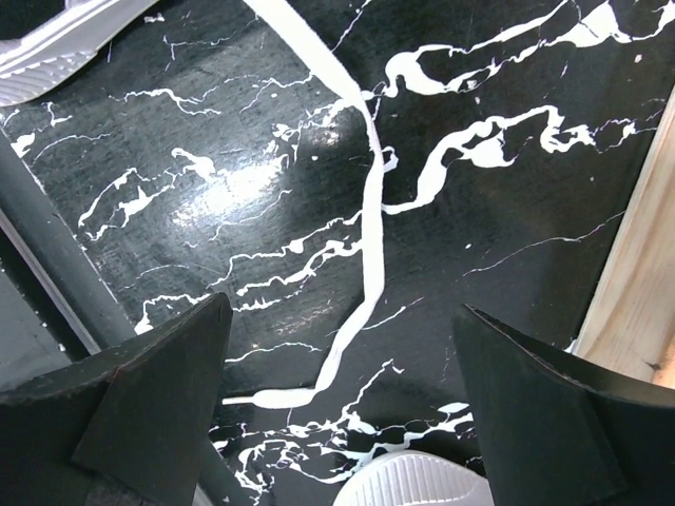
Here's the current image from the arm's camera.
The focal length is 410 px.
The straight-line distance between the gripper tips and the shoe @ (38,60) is 14 centimeters.
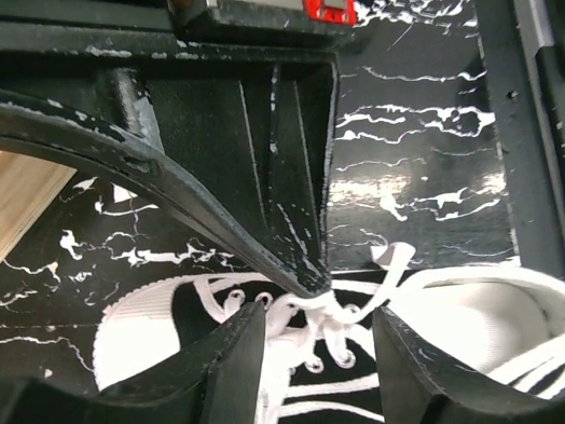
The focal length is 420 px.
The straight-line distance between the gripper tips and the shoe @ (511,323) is 12 centimeters.
